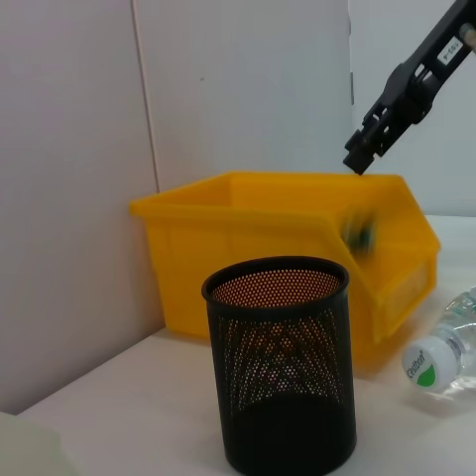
How much jaw opening does the bottle cap near (430, 366) require?
approx. 3.3 centimeters
Distance of the bottle cap near (430, 366) from the lens?
approx. 37.0 centimeters
